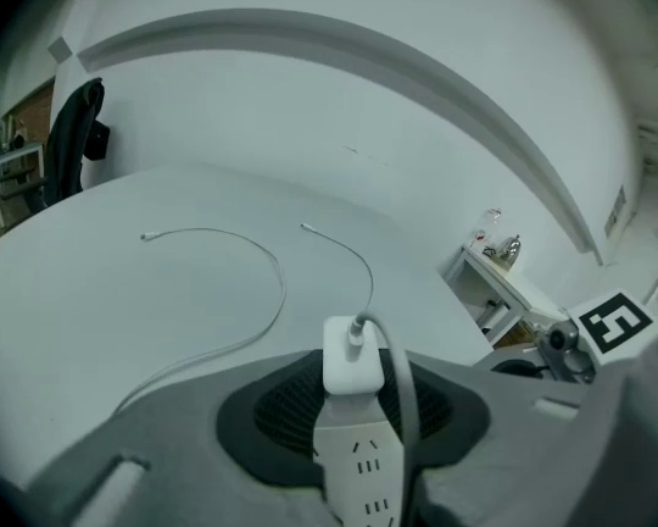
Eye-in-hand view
Question: depth of the white charger at (352, 364)
Measure in inches.
Answer: 3.6

Question: please estimate depth for the surface at (444, 143)
Measure in inches.
Answer: 29.0

Question: The surface at (217, 311) closer than 10 inches to the lens? Yes or no?
Answer: Yes.

Question: Quick one: depth of the surface at (328, 304) in inches?
Answer: 10.1

Question: Length of the straight line joining the white charger at (352, 364) and the surface at (478, 222) in inches?
Answer: 50.7

